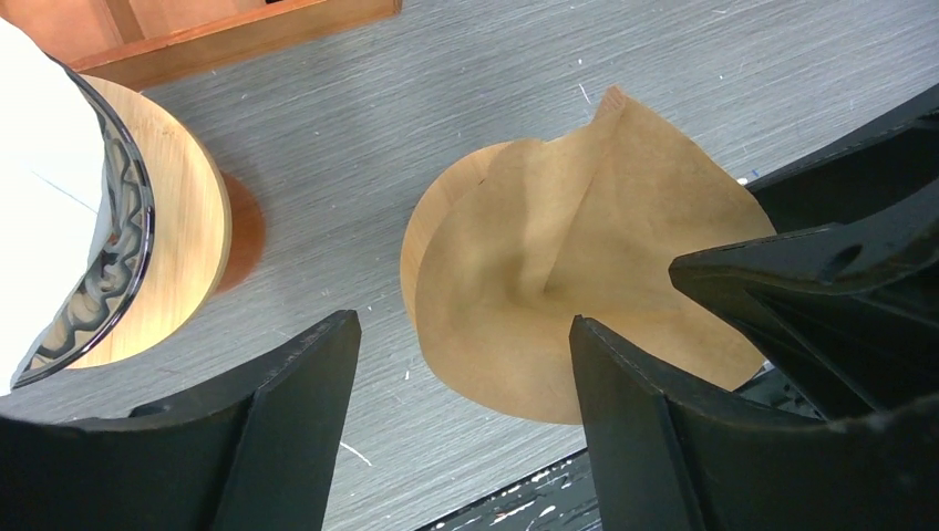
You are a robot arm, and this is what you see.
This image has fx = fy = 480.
For the fingers to line up with the pale paper filter at (x=595, y=204), the hand should shift 48 mm right.
The remaining forward travel before the fingers are even with the pale paper filter at (x=595, y=204) is 45 mm.
